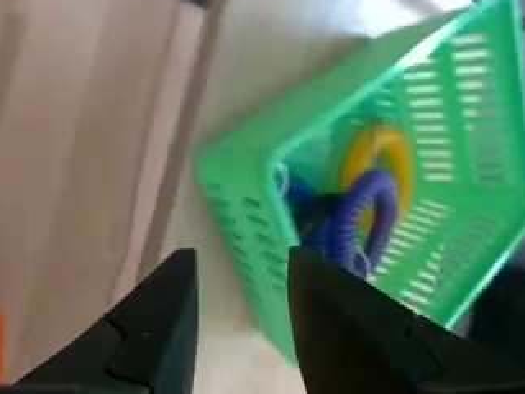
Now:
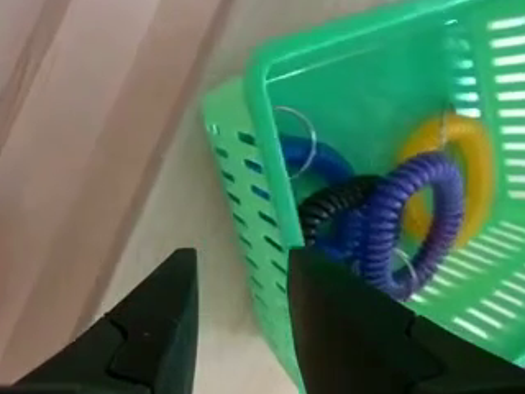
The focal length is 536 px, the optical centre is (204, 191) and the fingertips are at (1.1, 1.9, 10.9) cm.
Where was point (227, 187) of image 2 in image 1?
[229, 228]
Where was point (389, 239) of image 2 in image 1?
[350, 241]
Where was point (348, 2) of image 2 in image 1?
[297, 53]
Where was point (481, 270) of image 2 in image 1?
[414, 246]
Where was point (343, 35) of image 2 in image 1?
[322, 114]
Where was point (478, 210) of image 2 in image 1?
[405, 198]
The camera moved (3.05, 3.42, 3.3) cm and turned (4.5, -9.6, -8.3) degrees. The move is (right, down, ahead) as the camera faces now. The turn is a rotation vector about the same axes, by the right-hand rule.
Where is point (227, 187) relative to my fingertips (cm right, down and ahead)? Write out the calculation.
Match in image 1: (229, 228)
Lens distortion: small
With the camera's turn undone = (229, 228) rotated by (-4.5, 9.6, 8.3) degrees = (312, 282)
Shift in y = 282 − 187 = 95 px
Pixels from centre = 282 − 191 = 91 px
Depth = (focal length × move down − pixels from centre × move ahead) ÷ shift = (536 × 3.42 − 91 × 3.3) ÷ 95 = (1833.12 − 300.3) ÷ 95 = 1532.82 ÷ 95 = 16.1 cm
Right of the camera = (x − centre x) × depth ÷ focal length = (227 − 204) × 16.1 ÷ 536 = 0.7 cm
Down from the camera = (y − centre y) × depth ÷ focal length = (187 − 191) × 16.1 ÷ 536 = -0.1 cm
Offset = (right, down, depth) − fingertips = (0.7, -0.1, 16.1) − (1.1, 1.9, 10.9) = (-0.4, -2.0, 5.2) cm
Between the fingers? no
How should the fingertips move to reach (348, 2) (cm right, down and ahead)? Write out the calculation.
Match in image 1: (297, 53)
Lens distortion: small
With the camera's turn undone = (297, 53) rotated by (-4.5, 9.6, 8.3) degrees = (407, 113)
Shift in y = 113 − 2 = 111 px
Pixels from centre = 113 − 191 = -78 px
Depth = (focal length × move down − pixels from centre × move ahead) ÷ shift = (536 × 3.42 − (-78) × 3.3) ÷ 111 = (1833.12 − (-257.4)) ÷ 111 = 2090.52 ÷ 111 = 18.8 cm
Right of the camera = (x − centre x) × depth ÷ focal length = (348 − 204) × 18.8 ÷ 536 = 5.1 cm
Down from the camera = (y − centre y) × depth ÷ focal length = (2 − 191) × 18.8 ÷ 536 = -6.6 cm
Offset = (right, down, depth) − fingertips = (5.1, -6.6, 18.8) − (1.1, 1.9, 10.9) = (4.0, -8.5, 7.9) cm
Between the fingers? no
